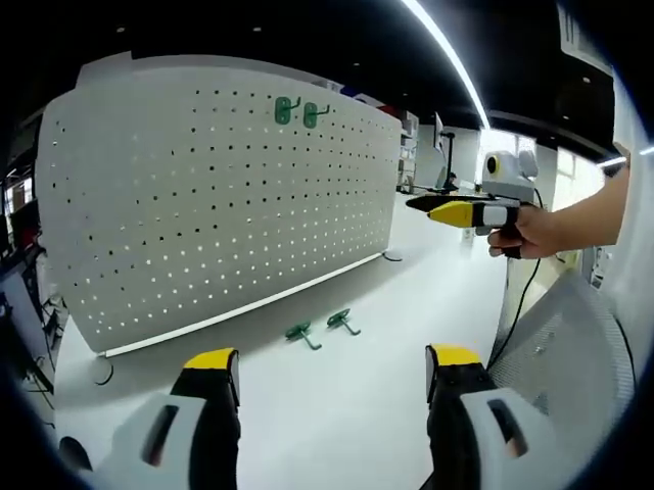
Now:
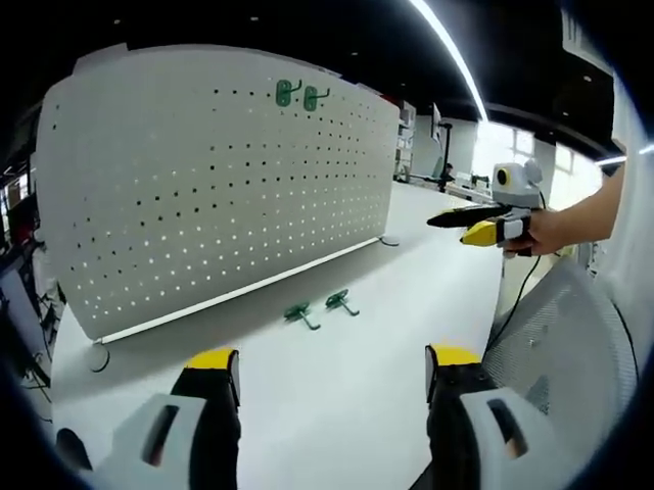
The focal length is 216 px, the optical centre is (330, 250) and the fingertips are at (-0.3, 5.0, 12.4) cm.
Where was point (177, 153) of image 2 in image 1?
[177, 171]
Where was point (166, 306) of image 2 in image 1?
[168, 323]
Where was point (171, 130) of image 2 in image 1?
[170, 149]
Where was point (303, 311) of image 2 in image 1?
[304, 330]
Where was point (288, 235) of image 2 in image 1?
[290, 253]
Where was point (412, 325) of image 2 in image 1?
[413, 339]
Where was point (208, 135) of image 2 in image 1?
[208, 154]
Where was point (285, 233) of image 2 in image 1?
[287, 251]
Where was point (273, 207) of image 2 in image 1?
[274, 226]
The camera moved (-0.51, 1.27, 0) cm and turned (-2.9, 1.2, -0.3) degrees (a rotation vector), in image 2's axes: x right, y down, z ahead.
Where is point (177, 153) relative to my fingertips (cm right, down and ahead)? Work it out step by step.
Match in image 1: (177, 171)
Lens distortion: too large to triangulate
Depth ≈ 19.0 cm
Right of the camera ≈ -18.2 cm
Down from the camera ≈ -11.5 cm
Offset = (right, down, depth) - fingertips = (-18.2, -11.5, 19.0) - (-0.3, 5.0, 12.4) = (-17.9, -16.5, 6.6) cm
Between the fingers? no
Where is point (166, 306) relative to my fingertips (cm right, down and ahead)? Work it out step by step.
Match in image 1: (168, 323)
Lens distortion: too large to triangulate
Depth ≈ 24.0 cm
Right of the camera ≈ -24.0 cm
Down from the camera ≈ 8.3 cm
Offset = (right, down, depth) - fingertips = (-24.0, 8.3, 24.0) - (-0.3, 5.0, 12.4) = (-23.7, 3.3, 11.6) cm
Between the fingers? no
